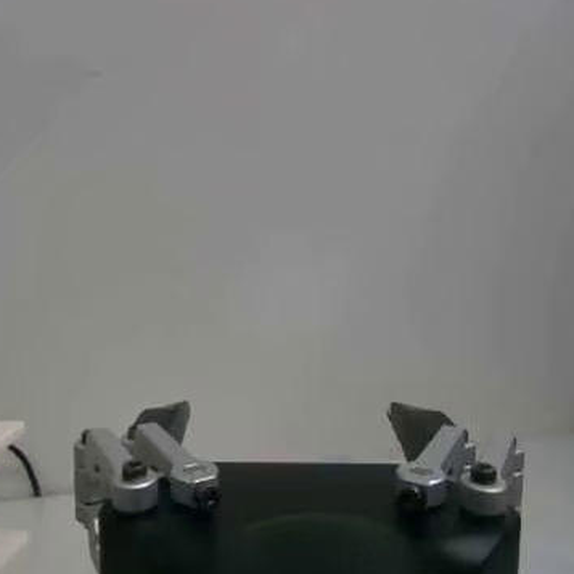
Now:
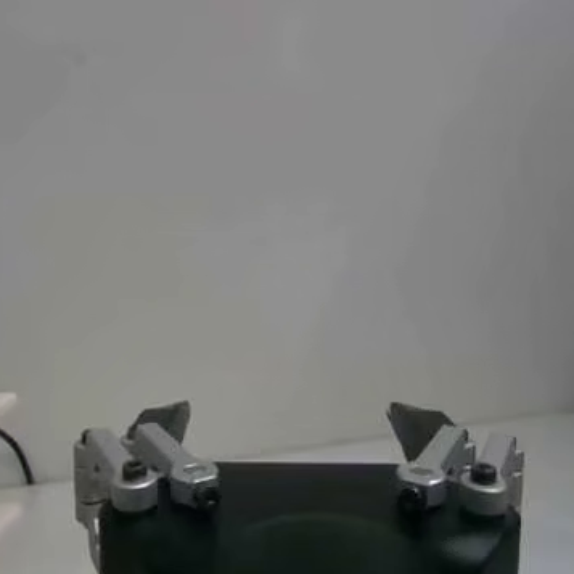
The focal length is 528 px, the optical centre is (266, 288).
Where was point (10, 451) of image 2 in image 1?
[18, 463]
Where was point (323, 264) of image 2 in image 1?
[331, 280]
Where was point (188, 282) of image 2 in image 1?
[196, 297]
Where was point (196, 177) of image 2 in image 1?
[205, 193]
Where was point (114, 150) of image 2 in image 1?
[124, 165]
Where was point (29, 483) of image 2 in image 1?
[36, 495]
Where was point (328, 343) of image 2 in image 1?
[335, 359]
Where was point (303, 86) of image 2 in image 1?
[312, 102]
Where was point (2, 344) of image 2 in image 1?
[10, 357]
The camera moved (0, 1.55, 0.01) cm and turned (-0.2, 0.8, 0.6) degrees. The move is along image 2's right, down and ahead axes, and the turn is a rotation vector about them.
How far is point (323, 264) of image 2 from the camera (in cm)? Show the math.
Same point in image 1: (331, 280)
Lens distortion: small
Corrected for the turn = (331, 280) rotated by (0.2, -0.8, -0.6) degrees = (323, 278)
Parallax in y = 278 - 264 = 14 px
Pixels from centre = 278 - 288 = -10 px
Depth = (focal length * move down - pixels from centre * move ahead) / parallax = (528 * 1.55 - (-10) * 0.01) / 14 = (818.4 - (-0.1)) / 14 = 818.5 / 14 = 58.5 cm
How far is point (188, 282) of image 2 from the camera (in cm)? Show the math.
Same point in image 1: (196, 297)
Lens distortion: small
Corrected for the turn = (196, 297) rotated by (0.2, -0.8, -0.6) degrees = (189, 296)
Parallax in y = 296 - 282 = 14 px
Pixels from centre = 296 - 288 = 8 px
Depth = (focal length * move down - pixels from centre * move ahead) / parallax = (528 * 1.55 - 8 * 0.01) / 14 = (818.4 - 0.08) / 14 = 818.32 / 14 = 58.5 cm
